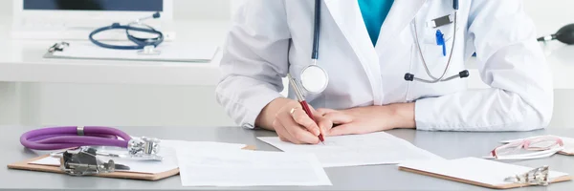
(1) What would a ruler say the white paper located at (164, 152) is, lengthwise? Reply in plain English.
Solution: Taking its longest dimension, the white paper located at (164, 152) measures about 0.33 m.
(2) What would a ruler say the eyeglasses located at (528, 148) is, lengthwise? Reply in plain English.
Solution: Taking its longest dimension, the eyeglasses located at (528, 148) measures about 0.13 m.
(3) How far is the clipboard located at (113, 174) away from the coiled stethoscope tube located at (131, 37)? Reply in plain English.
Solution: Between the clipboard located at (113, 174) and the coiled stethoscope tube located at (131, 37), the distance is 1.73 m.
